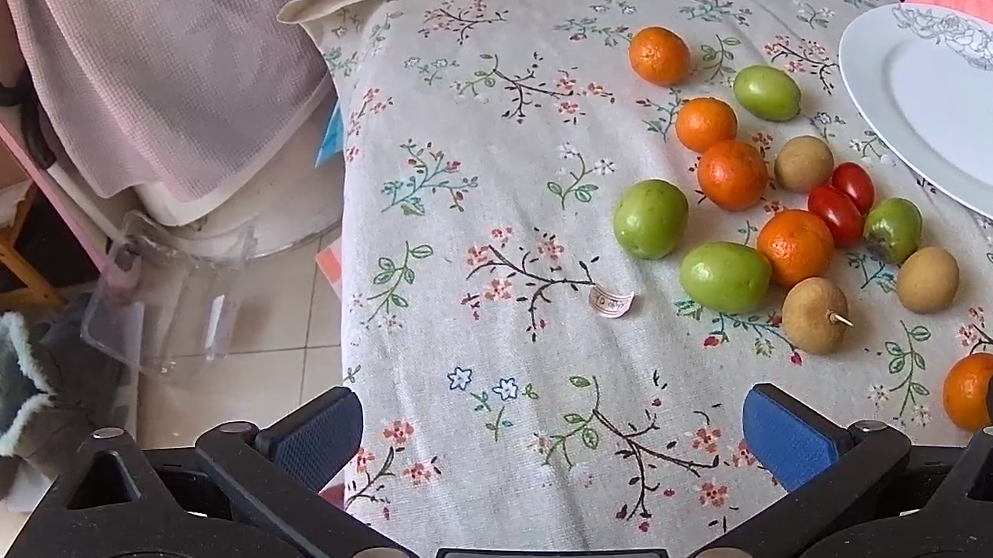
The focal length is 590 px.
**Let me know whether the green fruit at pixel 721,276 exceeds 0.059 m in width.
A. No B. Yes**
A.

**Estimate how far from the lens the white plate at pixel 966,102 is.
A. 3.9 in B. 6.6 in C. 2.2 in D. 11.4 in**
D.

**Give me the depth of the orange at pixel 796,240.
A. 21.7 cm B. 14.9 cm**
A.

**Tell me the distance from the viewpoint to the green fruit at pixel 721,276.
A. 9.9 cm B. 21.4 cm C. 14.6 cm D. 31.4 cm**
B.

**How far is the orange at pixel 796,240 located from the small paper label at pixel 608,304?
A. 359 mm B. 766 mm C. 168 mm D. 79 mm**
D.

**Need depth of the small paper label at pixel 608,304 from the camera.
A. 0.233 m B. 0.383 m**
A.

